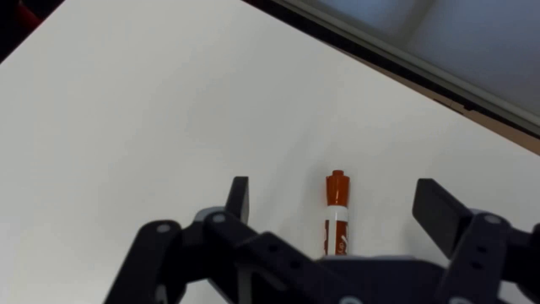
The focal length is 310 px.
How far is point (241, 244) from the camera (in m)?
0.09
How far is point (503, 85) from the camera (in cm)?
101.7
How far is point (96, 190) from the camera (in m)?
0.25
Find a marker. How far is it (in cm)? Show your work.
Pixel: (336, 237)
Endpoints: (326, 212), (347, 212)
Span in pixels = 347 − 326 = 21 px
Physical span ≈ 1.7 cm
Depth = focal length × physical span ÷ span in pixels = 310 × 1.7 ÷ 21 = 25.1 cm
